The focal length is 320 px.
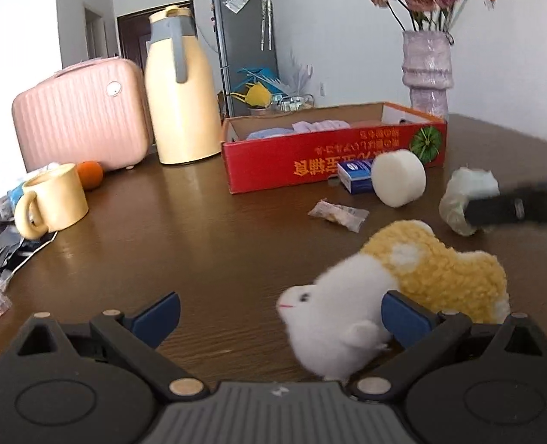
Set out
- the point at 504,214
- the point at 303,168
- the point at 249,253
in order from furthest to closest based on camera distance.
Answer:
1. the point at 303,168
2. the point at 249,253
3. the point at 504,214

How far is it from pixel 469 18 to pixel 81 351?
41.76 inches

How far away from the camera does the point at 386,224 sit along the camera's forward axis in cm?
31.1

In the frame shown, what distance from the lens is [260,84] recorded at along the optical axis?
2667 millimetres

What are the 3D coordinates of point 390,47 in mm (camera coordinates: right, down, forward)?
(494, -744, 1158)

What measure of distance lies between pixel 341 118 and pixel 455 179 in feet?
1.230

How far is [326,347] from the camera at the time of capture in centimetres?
15.4

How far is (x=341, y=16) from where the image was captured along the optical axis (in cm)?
146.5

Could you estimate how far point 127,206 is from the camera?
0.445 meters

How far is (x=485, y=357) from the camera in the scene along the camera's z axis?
0.061 meters

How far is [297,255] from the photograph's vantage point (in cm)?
28.4

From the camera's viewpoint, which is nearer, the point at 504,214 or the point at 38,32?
the point at 504,214

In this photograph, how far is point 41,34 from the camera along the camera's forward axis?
1868mm

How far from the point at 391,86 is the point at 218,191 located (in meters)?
1.131

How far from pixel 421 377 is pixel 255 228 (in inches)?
11.12

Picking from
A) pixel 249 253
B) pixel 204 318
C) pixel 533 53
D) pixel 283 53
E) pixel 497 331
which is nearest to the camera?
pixel 497 331

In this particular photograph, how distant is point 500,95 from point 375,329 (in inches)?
33.93

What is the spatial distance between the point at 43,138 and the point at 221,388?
2.294 feet

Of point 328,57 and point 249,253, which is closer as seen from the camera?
point 249,253

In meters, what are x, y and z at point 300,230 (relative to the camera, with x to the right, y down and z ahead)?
(0.027, 0.009, 0.321)

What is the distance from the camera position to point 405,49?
673mm

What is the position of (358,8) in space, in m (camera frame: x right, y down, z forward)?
(0.412, -1.046, 1.279)

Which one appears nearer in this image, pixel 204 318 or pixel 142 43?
pixel 204 318
